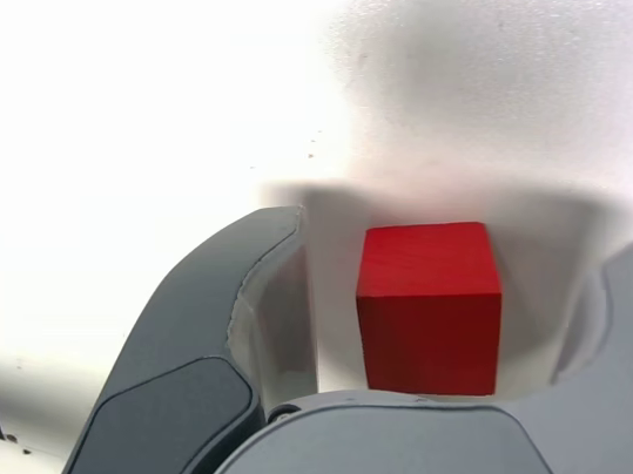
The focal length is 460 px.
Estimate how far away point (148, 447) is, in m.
0.06
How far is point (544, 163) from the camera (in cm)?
14.1
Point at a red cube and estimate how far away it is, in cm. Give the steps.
Location: (429, 286)
Edge pixels: (357, 309), (500, 309)
Span in pixels = 500 - 357 = 143 px
Actual span: about 3.9 cm
Depth = focal length * actual span / span in pixels = 460 * 3.9 / 143 = 12.5 cm
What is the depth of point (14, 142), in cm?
17.3
